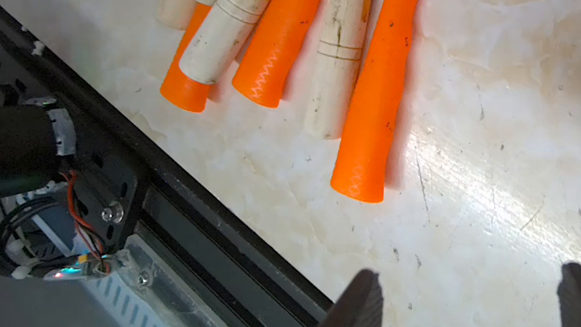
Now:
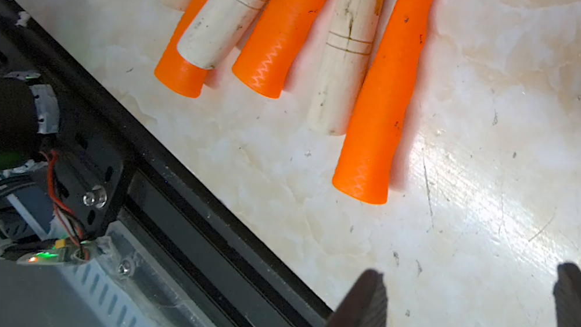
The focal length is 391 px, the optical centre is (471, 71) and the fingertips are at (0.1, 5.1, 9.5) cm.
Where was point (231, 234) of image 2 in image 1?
[240, 240]
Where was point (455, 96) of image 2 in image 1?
[442, 94]
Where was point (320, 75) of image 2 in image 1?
[313, 82]
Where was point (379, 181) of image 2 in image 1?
[375, 181]
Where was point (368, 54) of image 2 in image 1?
[358, 59]
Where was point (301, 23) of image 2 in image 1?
[293, 34]
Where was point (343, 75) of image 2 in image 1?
[335, 81]
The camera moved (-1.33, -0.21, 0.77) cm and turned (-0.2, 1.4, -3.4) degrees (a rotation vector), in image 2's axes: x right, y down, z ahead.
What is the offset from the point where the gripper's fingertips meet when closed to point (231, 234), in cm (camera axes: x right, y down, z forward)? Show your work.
In image 1: (240, 240)
Lens distortion: small, but non-square pixels can throw off triangulation
Depth by eye ≈ 25.3 cm
Right of the camera ≈ -15.6 cm
Down from the camera ≈ 9.8 cm
Offset = (right, down, depth) - fingertips = (-15.6, 9.8, 25.3) - (0.1, 5.1, 9.5) = (-15.7, 4.7, 15.8) cm
Between the fingers? no
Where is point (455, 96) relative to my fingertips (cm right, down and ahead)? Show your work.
In image 1: (442, 94)
Lens distortion: small
Corrected for the turn = (442, 94) rotated by (0.2, -1.4, 3.4) degrees = (431, 91)
Shift in x = 431 - 455 = -24 px
Pixels from centre = 431 - 471 = -40 px
Depth = (focal length · move right - pixels from centre · move ahead) / shift = (391 · (-1.33) - (-40) · 0.77) / (-24) = (-520.03 - (-30.8)) / (-24) = -489.23 / (-24) = 20.4 cm
Right of the camera = (x - centre x) · depth / focal length = (455 - 471) · 20.4 / 391 = -0.8 cm
Down from the camera = (y - centre y) · depth / focal length = (96 - 71) · 20.4 / 391 = 1.3 cm
Offset = (right, down, depth) - fingertips = (-0.8, 1.3, 20.4) - (0.1, 5.1, 9.5) = (-0.9, -3.8, 10.9) cm
Between the fingers? no
